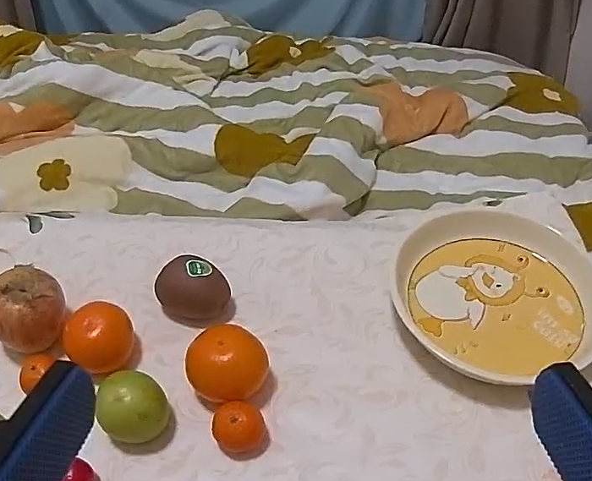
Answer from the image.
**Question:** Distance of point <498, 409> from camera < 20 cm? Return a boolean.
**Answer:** False

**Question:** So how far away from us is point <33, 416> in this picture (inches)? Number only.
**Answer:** 3.3

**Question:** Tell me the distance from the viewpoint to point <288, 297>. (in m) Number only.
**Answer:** 0.446

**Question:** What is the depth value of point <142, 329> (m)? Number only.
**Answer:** 0.419

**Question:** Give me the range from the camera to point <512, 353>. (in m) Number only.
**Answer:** 0.387

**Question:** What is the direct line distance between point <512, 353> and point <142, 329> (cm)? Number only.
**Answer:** 30.4

